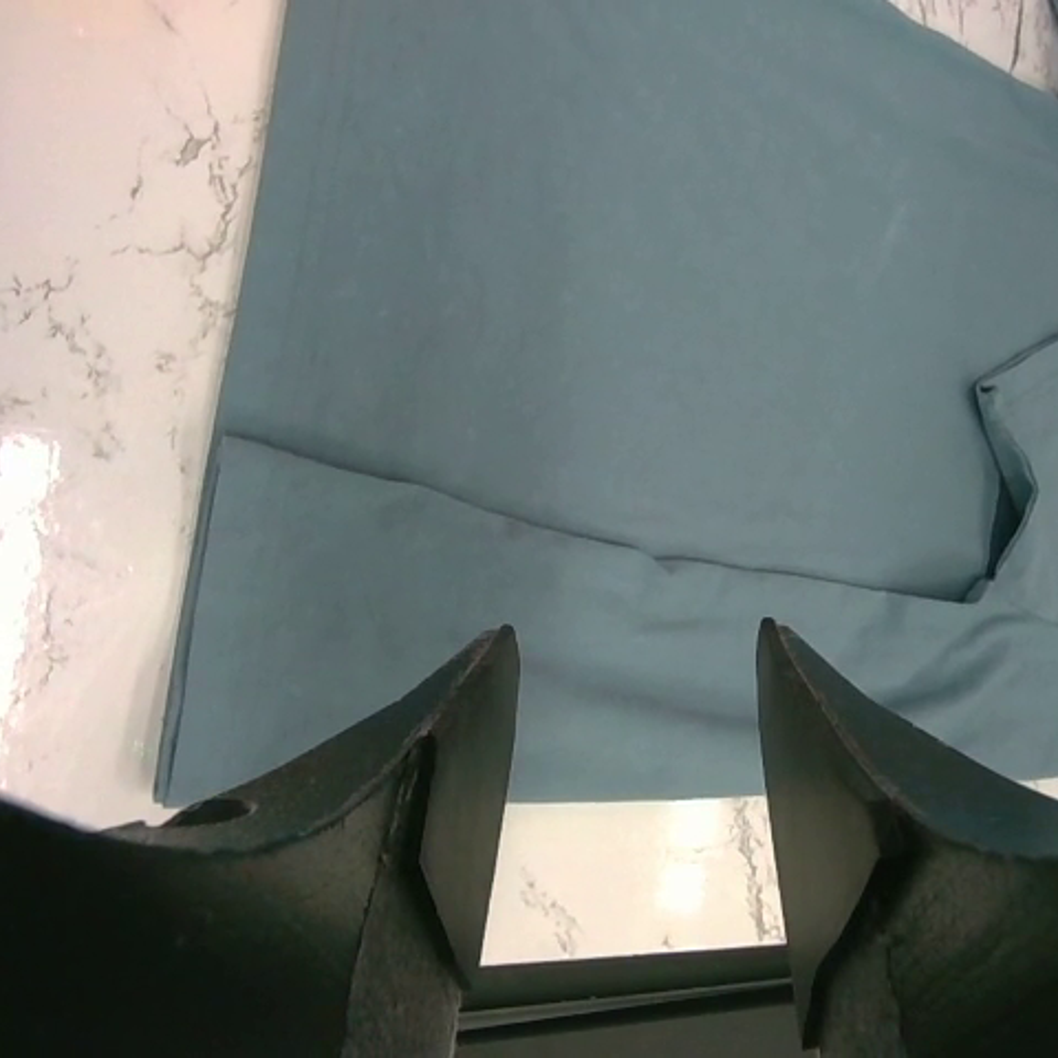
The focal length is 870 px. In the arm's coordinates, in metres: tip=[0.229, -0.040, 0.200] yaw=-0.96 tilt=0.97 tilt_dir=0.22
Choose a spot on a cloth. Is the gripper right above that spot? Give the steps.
Cloth: at (666, 325)
Spot straight below the gripper: (387, 579)
Offset right in the picture: about 0.119 m
Offset up in the picture: about 0.105 m
Picture right, in the arm's axes = (cos(yaw), sin(yaw)) = (cos(-0.96), sin(-0.96)) = (0.574, -0.819)
Picture up, in the arm's axes = (-sin(yaw), cos(yaw)) = (0.819, 0.574)
Move = offset right * picture right + offset up * picture up = 0.119 * (0.574, -0.819) + 0.105 * (0.819, 0.574) = (0.154, -0.037) m
New position = tip + move = (0.229, -0.040) + (0.154, -0.037) = (0.383, -0.077) m
Distance to move = sqrt(0.154^2 + (-0.037)^2) = 0.158 m
Lined up (within 0.02 m)? 0.158 >= 0.02, so no
